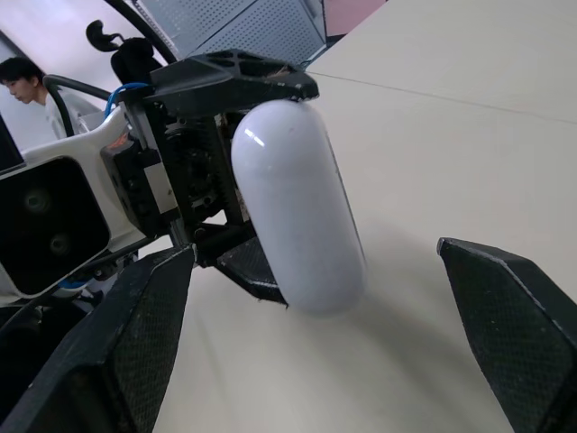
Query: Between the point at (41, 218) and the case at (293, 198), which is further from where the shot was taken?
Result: the point at (41, 218)
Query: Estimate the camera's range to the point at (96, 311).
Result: around 6.4 centimetres
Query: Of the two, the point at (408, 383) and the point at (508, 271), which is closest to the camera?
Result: the point at (508, 271)
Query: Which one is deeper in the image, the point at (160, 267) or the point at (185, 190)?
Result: the point at (185, 190)
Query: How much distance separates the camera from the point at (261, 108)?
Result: around 7.7 centimetres
